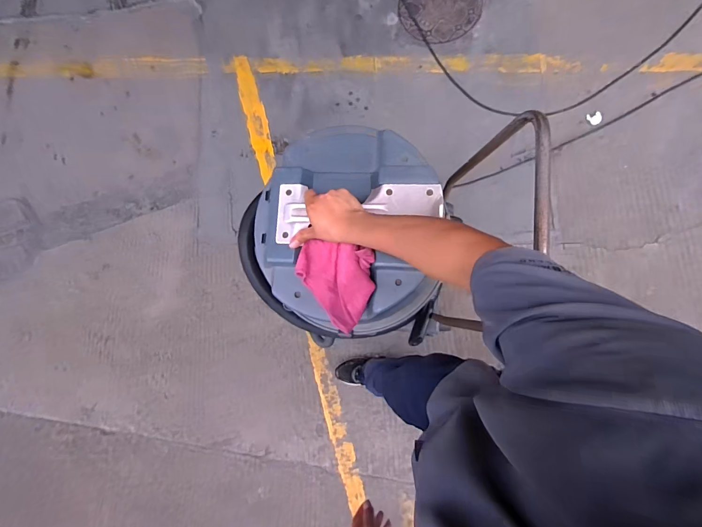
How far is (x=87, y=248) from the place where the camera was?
144.3 cm

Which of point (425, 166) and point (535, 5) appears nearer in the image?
point (425, 166)

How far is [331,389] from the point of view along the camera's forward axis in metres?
1.367

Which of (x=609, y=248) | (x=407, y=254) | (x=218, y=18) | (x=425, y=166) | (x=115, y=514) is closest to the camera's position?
(x=407, y=254)

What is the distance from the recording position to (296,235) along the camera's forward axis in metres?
0.614

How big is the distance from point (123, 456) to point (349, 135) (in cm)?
150.6

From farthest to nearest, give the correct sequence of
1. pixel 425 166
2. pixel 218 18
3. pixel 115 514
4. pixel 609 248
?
pixel 218 18, pixel 115 514, pixel 609 248, pixel 425 166

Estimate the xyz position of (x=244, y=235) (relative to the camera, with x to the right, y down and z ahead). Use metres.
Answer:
(-0.278, -0.074, 0.929)

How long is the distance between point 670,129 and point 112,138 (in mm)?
2184

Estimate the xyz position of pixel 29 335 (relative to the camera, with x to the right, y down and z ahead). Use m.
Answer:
(-1.331, 0.298, 1.470)

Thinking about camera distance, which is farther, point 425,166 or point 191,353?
point 191,353

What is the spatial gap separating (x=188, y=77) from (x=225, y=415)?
1.432 metres

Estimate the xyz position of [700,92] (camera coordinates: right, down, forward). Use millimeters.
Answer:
(1225, -597, 1244)

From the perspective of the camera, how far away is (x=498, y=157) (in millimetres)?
1330

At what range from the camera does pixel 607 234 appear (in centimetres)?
125.3

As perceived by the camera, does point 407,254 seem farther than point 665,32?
No

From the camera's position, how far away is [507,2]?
1378 mm

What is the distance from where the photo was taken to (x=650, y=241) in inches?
48.75

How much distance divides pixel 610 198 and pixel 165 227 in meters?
1.725

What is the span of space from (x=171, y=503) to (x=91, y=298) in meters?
0.874

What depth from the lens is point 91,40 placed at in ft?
5.300

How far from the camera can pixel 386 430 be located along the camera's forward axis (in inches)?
51.99

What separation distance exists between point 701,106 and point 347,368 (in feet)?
5.115
